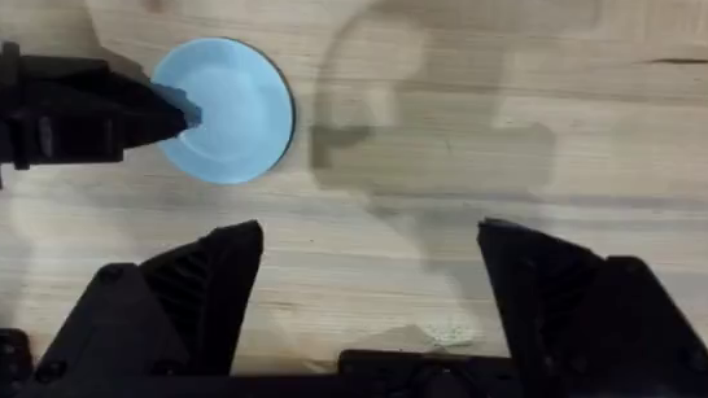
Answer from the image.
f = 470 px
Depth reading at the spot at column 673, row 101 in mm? 366 mm.
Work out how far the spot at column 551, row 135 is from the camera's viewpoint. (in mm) 379 mm.
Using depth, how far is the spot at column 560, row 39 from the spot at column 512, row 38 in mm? 36 mm.
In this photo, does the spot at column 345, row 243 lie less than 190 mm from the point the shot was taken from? Nope.
